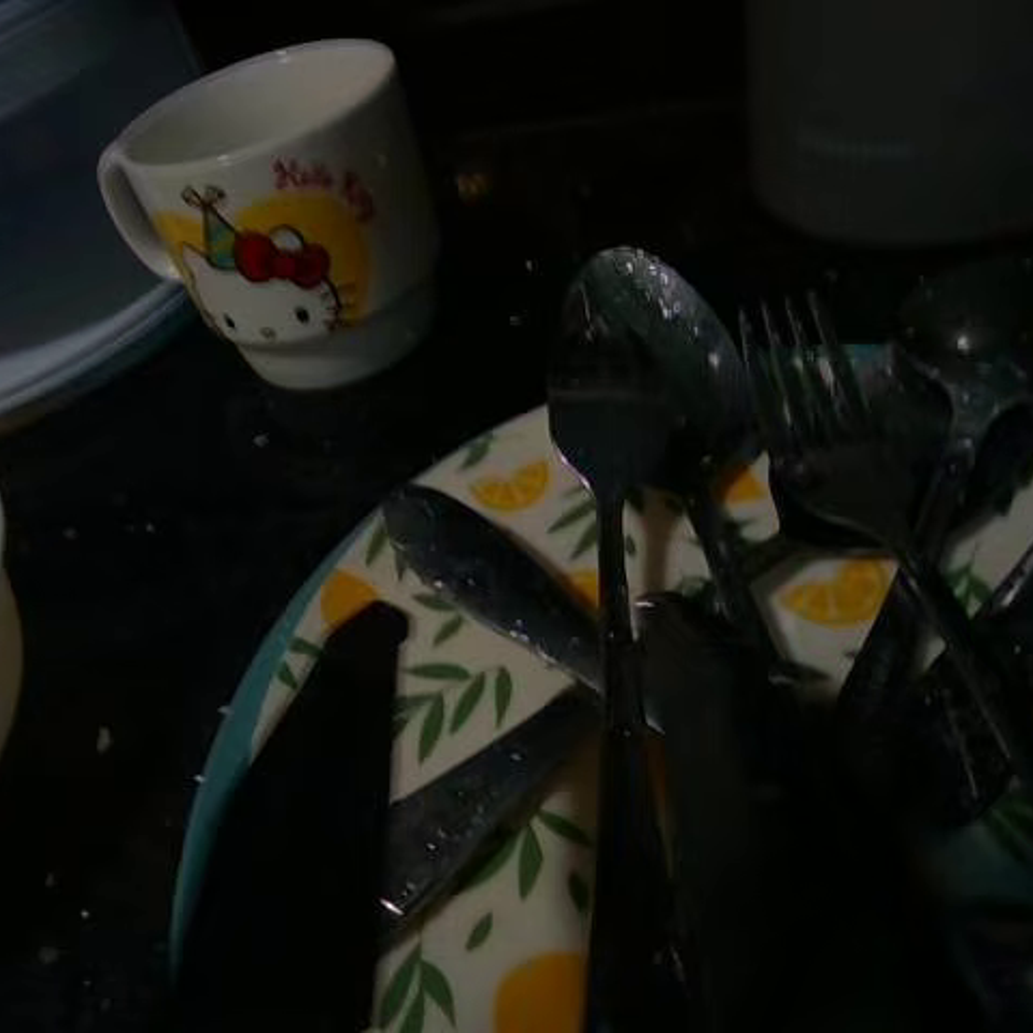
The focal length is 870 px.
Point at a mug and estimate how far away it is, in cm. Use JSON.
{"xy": [276, 207], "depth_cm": 23.7}
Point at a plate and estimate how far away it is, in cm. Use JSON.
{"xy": [418, 711], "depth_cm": 16.9}
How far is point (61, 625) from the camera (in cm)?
23.5
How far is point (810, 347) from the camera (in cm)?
19.8
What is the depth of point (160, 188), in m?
0.241
